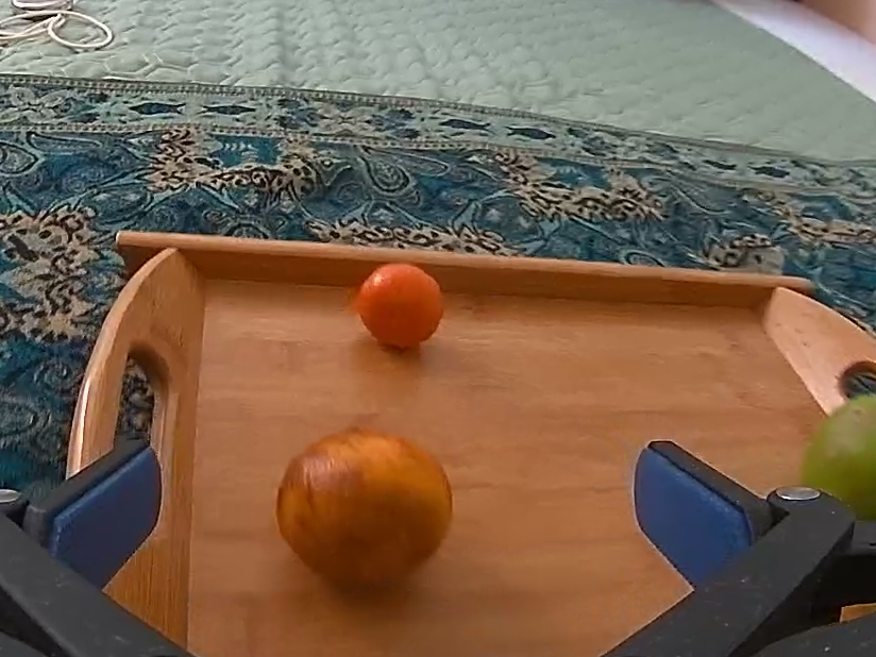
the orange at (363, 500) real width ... 4.8 centimetres
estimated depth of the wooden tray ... 34.7 centimetres
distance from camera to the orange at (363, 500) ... 21.4 centimetres
